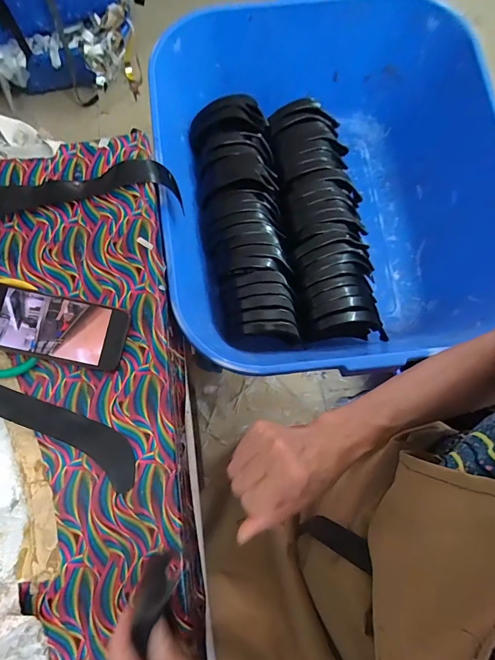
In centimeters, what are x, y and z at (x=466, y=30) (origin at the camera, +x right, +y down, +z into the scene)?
(35.0, -48.2, 72.7)

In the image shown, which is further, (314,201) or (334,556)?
(314,201)

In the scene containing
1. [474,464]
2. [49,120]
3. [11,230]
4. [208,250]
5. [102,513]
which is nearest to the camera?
[474,464]

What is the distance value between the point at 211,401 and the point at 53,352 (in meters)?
0.731

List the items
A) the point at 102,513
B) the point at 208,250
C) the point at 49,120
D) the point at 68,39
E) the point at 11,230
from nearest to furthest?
1. the point at 102,513
2. the point at 11,230
3. the point at 208,250
4. the point at 68,39
5. the point at 49,120

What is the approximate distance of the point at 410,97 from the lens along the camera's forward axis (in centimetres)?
78.6

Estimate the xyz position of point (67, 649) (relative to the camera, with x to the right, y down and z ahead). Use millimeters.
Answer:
(-185, 327, 307)

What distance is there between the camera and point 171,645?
9.08 inches

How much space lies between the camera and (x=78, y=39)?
1302 mm

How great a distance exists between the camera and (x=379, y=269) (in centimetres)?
75.6

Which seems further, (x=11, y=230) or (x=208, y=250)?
(x=208, y=250)

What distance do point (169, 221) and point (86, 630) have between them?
516 mm

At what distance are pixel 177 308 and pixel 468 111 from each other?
2.139 ft

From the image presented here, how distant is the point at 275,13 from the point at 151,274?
549 mm

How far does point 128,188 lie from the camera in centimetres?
48.3

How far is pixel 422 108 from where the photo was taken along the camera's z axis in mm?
786

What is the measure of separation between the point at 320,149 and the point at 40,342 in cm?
56.5

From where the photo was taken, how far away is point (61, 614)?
317 millimetres

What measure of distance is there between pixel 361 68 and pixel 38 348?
77.5 centimetres

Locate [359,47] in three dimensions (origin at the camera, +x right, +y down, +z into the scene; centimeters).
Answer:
(19.1, -50.0, 76.9)

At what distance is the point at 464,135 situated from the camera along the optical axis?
770 millimetres

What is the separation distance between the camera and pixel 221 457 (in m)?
1.039
